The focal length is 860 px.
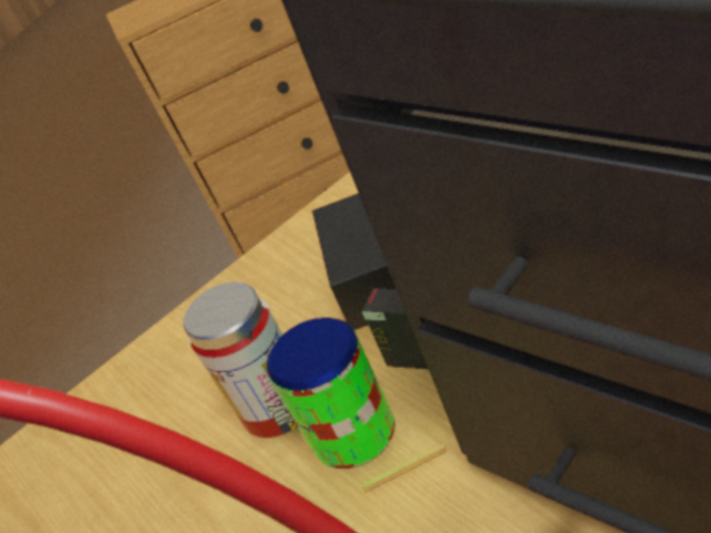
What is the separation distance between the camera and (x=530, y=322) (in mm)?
403

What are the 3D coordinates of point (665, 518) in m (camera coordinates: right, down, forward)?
(0.193, 0.156, 0.523)

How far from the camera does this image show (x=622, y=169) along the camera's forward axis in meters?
0.351

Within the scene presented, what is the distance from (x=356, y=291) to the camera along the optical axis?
78.9 centimetres

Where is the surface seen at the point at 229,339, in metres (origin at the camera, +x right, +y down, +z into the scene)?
(-0.098, 0.057, 0.670)

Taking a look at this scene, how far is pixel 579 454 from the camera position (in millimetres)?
534

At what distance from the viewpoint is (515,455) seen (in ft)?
1.941

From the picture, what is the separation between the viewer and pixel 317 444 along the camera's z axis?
682mm

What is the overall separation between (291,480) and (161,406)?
0.596 ft

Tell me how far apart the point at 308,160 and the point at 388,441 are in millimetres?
1389

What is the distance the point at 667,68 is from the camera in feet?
1.002

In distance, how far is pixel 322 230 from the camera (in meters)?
0.845

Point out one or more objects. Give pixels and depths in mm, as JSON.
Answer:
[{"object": "can", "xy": [331, 392], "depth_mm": 637}, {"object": "jar", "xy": [239, 354], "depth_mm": 678}]
